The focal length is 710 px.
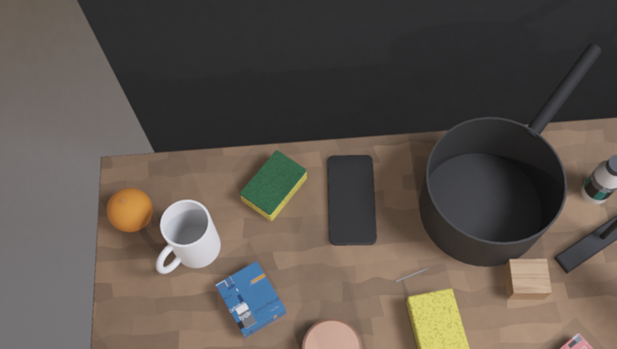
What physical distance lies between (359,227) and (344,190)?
0.065 metres

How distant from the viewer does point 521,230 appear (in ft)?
3.609

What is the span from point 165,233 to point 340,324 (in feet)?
0.933

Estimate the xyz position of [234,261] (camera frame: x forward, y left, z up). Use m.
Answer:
(1.096, 0.114, -0.134)

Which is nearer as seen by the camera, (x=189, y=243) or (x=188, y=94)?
(x=189, y=243)

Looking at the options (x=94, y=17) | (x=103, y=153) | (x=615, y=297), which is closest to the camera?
(x=615, y=297)

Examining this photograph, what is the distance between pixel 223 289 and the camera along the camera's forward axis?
3.443 ft

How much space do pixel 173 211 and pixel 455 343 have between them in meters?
0.446

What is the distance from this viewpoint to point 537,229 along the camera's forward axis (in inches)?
43.32

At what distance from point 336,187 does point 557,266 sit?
0.359 meters

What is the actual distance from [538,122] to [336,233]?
34.5 centimetres

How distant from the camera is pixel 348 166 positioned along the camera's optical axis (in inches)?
45.20

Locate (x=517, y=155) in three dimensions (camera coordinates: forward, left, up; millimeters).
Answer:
(1120, -330, 29)

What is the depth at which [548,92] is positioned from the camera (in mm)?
1533

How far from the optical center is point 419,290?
1.070 m

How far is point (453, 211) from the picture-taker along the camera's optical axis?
1116mm

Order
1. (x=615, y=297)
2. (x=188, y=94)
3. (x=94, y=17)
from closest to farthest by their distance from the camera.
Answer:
(x=615, y=297), (x=94, y=17), (x=188, y=94)

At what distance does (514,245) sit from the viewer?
98.5cm

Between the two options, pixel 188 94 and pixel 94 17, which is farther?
pixel 188 94

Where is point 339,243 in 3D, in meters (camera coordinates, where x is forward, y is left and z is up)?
(1.095, -0.048, -0.106)

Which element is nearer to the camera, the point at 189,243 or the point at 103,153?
the point at 189,243

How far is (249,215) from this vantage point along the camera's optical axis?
112.7cm

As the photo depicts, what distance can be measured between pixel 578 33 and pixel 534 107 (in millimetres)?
277
